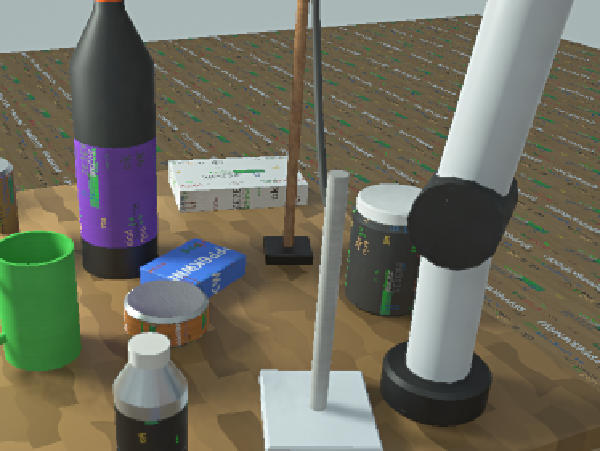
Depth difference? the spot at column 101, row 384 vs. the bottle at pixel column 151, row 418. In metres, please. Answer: 0.154 m
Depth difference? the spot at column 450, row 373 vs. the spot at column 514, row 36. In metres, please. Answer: 0.121 m
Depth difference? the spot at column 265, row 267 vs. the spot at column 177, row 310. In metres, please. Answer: 0.171 m
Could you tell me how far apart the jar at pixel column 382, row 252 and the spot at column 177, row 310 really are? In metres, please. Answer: 0.214 m
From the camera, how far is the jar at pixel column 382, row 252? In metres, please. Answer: 0.852 m
